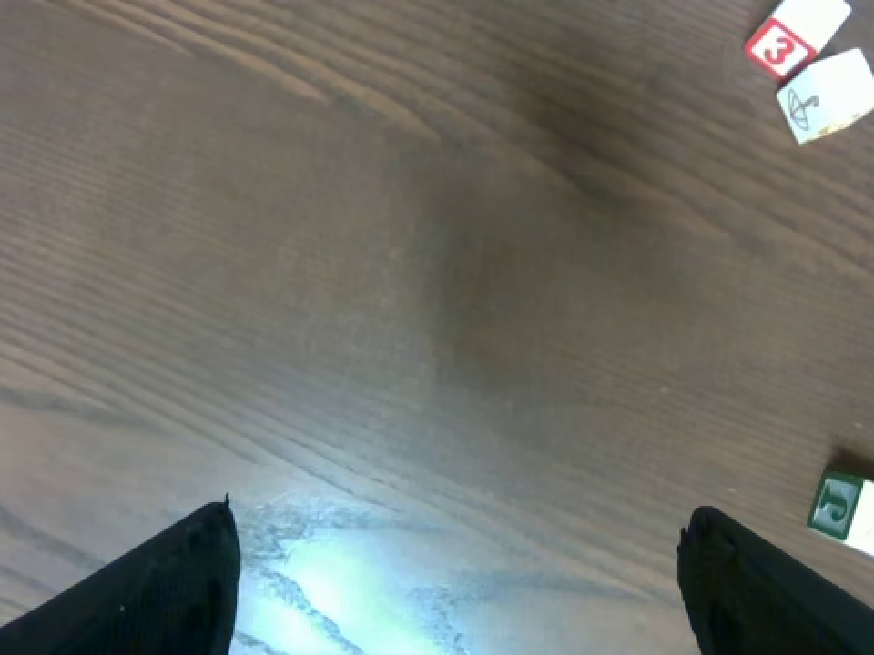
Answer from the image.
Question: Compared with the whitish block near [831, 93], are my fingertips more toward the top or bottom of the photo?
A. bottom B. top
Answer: A

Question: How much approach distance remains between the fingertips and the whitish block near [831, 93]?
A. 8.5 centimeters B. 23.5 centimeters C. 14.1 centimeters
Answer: B

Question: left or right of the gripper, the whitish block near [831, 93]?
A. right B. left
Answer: A

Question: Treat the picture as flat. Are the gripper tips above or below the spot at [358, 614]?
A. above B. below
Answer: A

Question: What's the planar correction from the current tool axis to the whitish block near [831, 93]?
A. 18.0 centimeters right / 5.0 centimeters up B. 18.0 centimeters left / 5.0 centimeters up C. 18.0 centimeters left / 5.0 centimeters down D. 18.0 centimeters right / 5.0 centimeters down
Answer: A

